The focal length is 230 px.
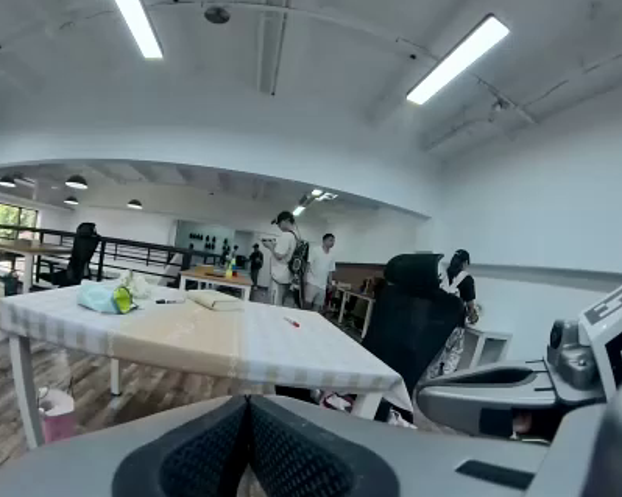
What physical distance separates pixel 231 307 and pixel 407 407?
766 mm

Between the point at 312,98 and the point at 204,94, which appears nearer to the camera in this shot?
the point at 204,94

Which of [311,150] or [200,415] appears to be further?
[311,150]

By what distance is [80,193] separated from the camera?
3803 mm

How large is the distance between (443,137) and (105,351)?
4105 millimetres

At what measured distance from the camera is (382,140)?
3504 mm

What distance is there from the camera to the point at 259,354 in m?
0.550

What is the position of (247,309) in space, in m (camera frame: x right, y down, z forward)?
(-0.302, 0.294, 1.080)

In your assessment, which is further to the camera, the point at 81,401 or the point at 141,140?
the point at 141,140

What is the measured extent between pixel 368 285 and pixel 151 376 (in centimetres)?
400.0

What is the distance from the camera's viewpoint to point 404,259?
1209 millimetres

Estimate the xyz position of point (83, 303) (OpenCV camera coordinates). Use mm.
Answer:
(-680, 149, 485)

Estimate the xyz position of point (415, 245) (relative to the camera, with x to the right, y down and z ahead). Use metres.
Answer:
(1.676, -0.074, 3.854)

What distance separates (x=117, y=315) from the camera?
1.731 ft

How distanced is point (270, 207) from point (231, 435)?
5.636 meters

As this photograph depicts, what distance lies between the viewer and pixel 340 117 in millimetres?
3332

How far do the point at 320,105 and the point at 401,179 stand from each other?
1560 mm

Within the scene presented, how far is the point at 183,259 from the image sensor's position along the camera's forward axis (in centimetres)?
282.3

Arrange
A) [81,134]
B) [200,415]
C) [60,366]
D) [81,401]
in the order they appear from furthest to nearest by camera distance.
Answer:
[81,134], [60,366], [81,401], [200,415]

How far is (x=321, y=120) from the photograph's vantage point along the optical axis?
326.3 centimetres

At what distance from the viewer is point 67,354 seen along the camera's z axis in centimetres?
108.9

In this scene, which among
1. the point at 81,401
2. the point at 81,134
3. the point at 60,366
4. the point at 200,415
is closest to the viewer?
the point at 200,415

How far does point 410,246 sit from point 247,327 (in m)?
3.689
